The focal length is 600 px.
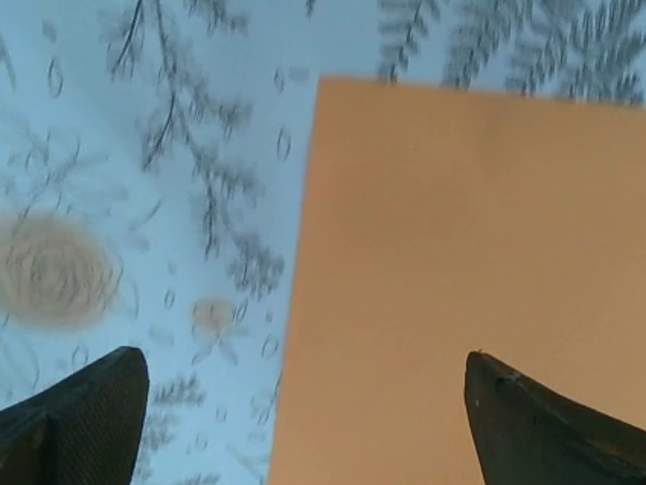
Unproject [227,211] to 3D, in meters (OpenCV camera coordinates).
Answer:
(-0.029, -0.009, 0.180)

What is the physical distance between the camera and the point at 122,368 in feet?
0.41

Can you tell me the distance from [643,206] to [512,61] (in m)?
0.07

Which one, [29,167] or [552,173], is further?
[552,173]

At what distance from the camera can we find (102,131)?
0.535ft

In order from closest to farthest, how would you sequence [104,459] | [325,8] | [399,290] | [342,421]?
[104,459] < [325,8] < [399,290] < [342,421]

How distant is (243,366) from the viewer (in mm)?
206

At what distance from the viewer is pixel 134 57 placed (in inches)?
6.17

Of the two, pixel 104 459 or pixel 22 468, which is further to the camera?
pixel 104 459

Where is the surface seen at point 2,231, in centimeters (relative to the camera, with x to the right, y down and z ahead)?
(-9.3, -0.3, 16.9)

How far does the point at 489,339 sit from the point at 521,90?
0.297 ft

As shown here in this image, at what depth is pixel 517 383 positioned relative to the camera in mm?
115

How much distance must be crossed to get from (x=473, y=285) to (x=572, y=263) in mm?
37

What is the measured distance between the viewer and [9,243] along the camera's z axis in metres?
0.17

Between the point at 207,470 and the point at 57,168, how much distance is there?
0.13 metres

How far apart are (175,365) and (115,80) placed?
9.5 cm

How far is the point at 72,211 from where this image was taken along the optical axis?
0.17 m

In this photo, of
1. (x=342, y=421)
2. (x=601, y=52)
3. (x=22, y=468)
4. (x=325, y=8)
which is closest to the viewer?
(x=22, y=468)

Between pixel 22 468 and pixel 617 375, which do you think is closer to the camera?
pixel 22 468

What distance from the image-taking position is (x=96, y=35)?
0.501 ft

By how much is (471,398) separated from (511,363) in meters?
0.10

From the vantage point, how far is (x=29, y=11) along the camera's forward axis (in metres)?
0.15

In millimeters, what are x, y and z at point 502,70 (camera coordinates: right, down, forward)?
(52, -49, 178)
